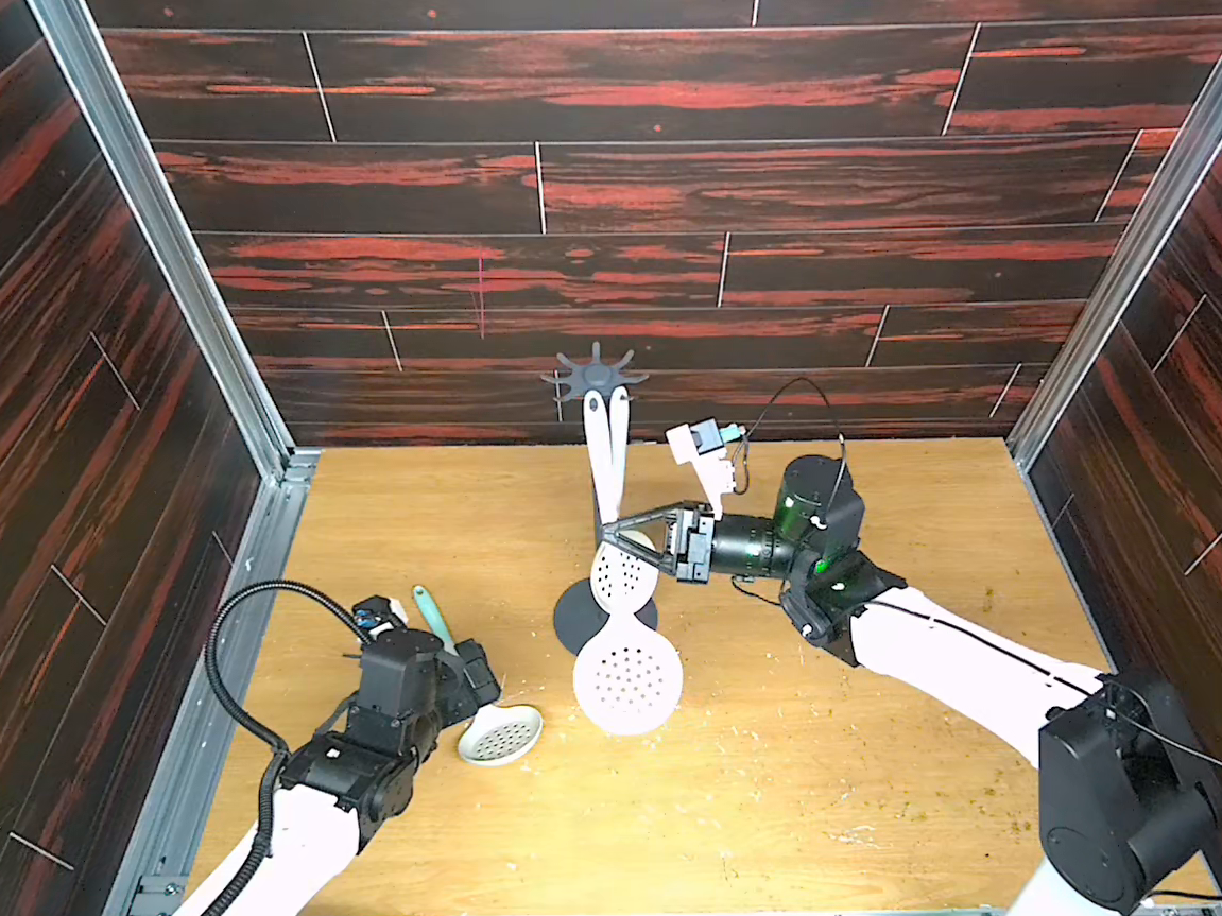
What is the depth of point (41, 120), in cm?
76.9
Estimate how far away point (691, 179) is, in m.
0.898
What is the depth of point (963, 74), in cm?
81.6
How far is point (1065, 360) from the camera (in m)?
1.091
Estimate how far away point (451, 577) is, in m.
1.097
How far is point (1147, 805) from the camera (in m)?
0.483
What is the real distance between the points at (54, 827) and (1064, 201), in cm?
130.2
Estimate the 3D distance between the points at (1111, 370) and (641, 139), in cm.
70.5
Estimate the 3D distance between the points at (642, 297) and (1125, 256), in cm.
60.3
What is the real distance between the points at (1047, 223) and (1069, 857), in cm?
78.1
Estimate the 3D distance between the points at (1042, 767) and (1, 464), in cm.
87.7
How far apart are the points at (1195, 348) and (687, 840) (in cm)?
80.0
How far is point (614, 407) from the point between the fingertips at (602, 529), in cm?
11.5
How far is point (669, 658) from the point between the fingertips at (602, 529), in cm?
13.8
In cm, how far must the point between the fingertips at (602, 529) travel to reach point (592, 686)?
15.1
